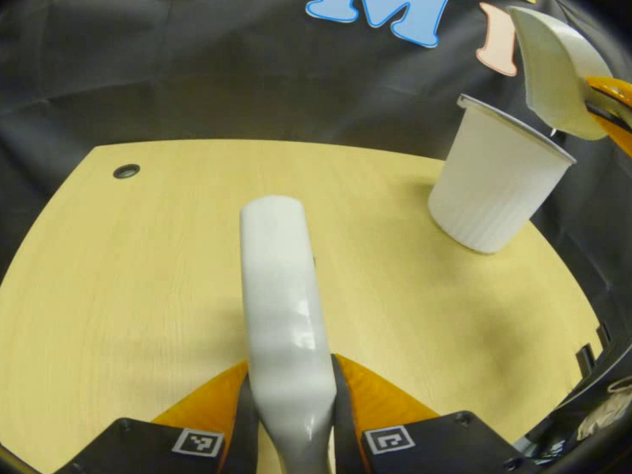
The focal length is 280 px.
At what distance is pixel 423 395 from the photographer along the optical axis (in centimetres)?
20.6

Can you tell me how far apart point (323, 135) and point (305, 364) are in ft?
1.712

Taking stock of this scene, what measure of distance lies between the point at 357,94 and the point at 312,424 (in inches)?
21.53

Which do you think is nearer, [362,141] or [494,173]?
[494,173]

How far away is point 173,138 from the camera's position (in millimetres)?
460

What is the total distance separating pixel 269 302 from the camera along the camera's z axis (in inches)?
4.49

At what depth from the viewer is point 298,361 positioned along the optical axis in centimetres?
10.1

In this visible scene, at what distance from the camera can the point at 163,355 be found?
192mm

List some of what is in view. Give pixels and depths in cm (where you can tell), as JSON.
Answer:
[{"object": "garbage bin", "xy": [496, 186], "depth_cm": 30.7}, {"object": "dustpan", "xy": [556, 75]}, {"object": "broom", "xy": [283, 301], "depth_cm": 11.5}, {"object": "desktop", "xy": [120, 301], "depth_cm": 21.9}]

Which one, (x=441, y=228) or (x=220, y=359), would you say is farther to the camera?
(x=441, y=228)

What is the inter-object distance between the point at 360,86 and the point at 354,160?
0.170 meters

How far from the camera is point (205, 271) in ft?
0.898

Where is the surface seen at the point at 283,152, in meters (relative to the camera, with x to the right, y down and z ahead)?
(-0.059, -0.183, 0.496)

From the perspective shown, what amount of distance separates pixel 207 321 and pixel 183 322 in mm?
24

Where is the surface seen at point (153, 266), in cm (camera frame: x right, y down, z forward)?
(-18.1, 3.7, 26.5)

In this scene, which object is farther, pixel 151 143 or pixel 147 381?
pixel 151 143

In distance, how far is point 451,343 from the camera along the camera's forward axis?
0.257m

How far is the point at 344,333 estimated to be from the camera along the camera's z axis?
0.821ft
